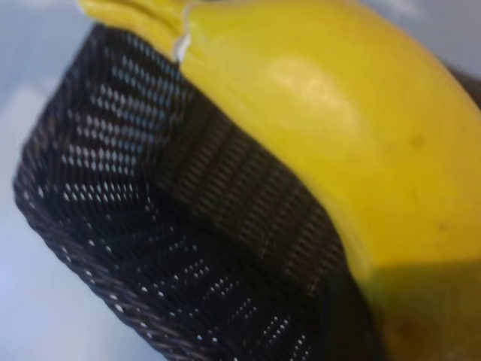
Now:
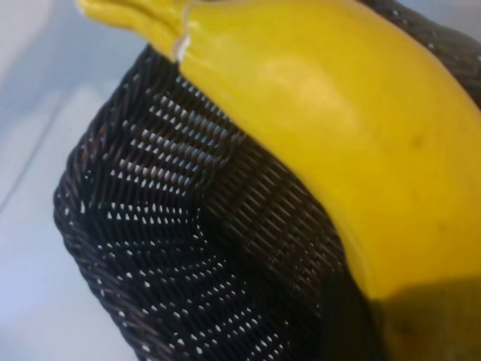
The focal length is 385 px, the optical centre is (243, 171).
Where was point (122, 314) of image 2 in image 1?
[87, 272]
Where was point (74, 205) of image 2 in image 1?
[33, 189]
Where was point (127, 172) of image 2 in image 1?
[76, 156]
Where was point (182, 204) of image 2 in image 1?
[131, 181]
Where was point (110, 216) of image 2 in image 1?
[66, 196]
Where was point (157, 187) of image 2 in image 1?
[106, 169]
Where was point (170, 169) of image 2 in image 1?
[116, 150]
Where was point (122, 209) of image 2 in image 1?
[76, 189]
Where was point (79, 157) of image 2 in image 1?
[32, 148]
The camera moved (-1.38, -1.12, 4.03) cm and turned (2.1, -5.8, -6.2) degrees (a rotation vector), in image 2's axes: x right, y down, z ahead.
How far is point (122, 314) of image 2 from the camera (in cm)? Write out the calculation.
In image 1: (87, 272)
Lens distortion: small
Without the rotation = (87, 272) rotated by (-2.1, 5.8, 6.2) degrees = (119, 268)
Parallax in y = 268 - 314 = -46 px
Pixels from centre = 268 - 171 = 97 px
Depth = (focal length × move down - pixels from centre × move ahead) / parallax = (385 × (-1.12) - 97 × 4.03) / (-46) = (-431.2 - 390.91) / (-46) = -822.11 / (-46) = 17.9 cm
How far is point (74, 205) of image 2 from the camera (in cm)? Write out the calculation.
In image 1: (33, 189)
Lens distortion: small
Without the rotation = (33, 189) rotated by (-2.1, 5.8, 6.2) degrees = (79, 182)
Parallax in y = 182 - 205 = -23 px
Pixels from centre = 182 - 171 = 11 px
Depth = (focal length × move down - pixels from centre × move ahead) / parallax = (385 × (-1.12) - 11 × 4.03) / (-23) = (-431.2 - 44.33) / (-23) = -475.53 / (-23) = 20.7 cm
